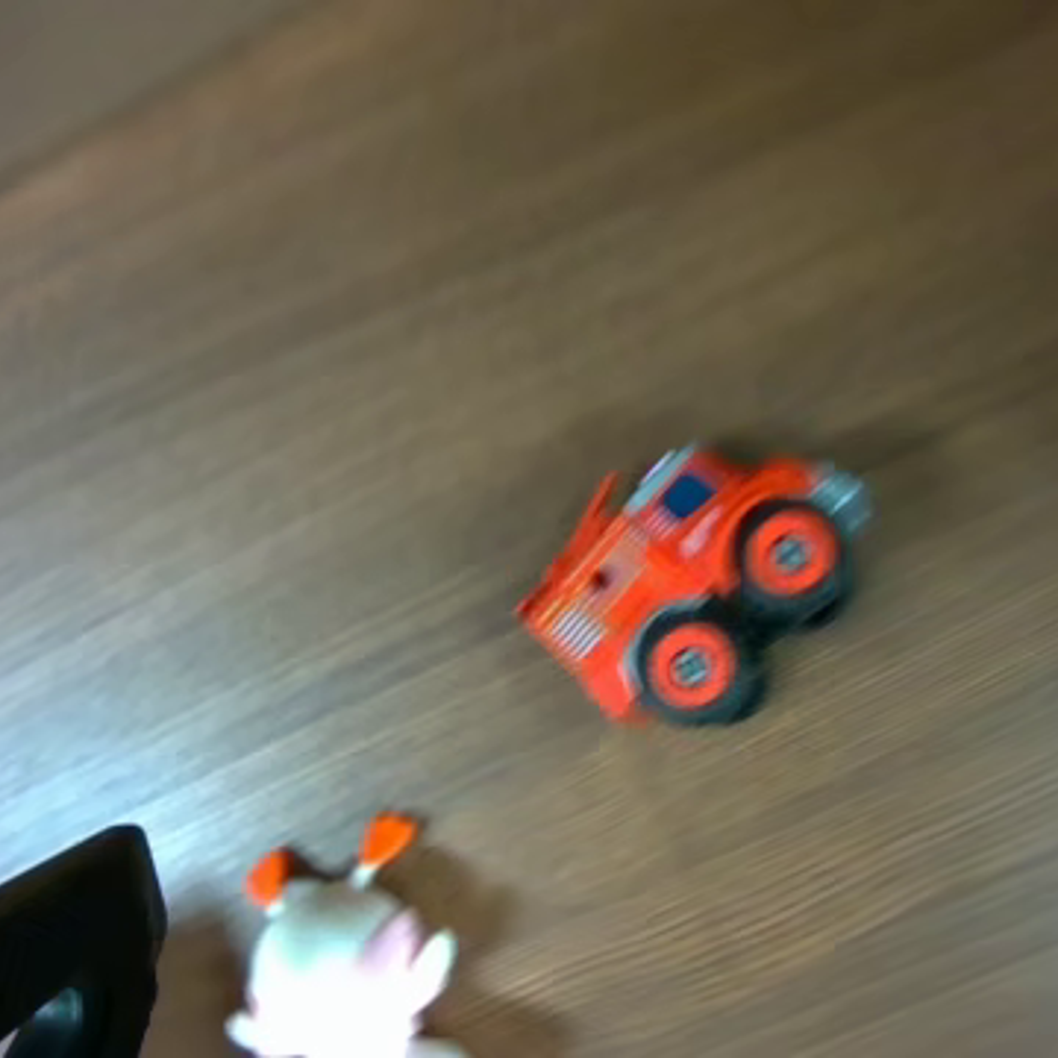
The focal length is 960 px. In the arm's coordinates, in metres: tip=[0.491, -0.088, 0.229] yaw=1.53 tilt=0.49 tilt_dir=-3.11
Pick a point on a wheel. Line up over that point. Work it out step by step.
Wheel: pixel (695, 659)
Where the gripper would land: (667, 682)
Gap right in the image ≈ 0.009 m
Gap up in the image ≈ 0.006 m
Image right, in the arm's axes = (cos(yaw), sin(yaw)) = (cos(1.53), sin(1.53)) = (0.041, 0.999)
Image up, in the arm's axes = (-sin(yaw), cos(yaw)) = (-0.999, 0.041)
Move = gap right × image right + gap up × image up = 0.009 × (0.041, 0.999) + 0.006 × (-0.999, 0.041) = (-0.006, 0.009) m
Goal = tip + move = (0.491, -0.088) + (-0.006, 0.009) = (0.485, -0.079) m
Length of the move = √((-0.006)² + 0.009²) = 0.011 m
Lined up before the move (within 0.02 m)? 0.011 < 0.02, so yes
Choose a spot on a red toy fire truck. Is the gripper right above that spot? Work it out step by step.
Red toy fire truck: pixel (695, 571)
Where the gripper would land: (667, 682)
Gap right in the image ≈ 0.009 m
Gap up in the image ≈ 0.033 m
Image right, in the arm's axes = (cos(yaw), sin(yaw)) = (cos(1.53), sin(1.53)) = (0.041, 0.999)
Image up, in the arm's axes = (-sin(yaw), cos(yaw)) = (-0.999, 0.041)
Move = gap right × image right + gap up × image up = 0.009 × (0.041, 0.999) + 0.033 × (-0.999, 0.041) = (-0.033, 0.010) m
Goal = tip + move = (0.491, -0.088) + (-0.033, 0.010) = (0.458, -0.078) m
Length of the move = √((-0.033)² + 0.010²) = 0.034 m
Lined up (within 0.02 m)? 0.034 ≥ 0.02, so no
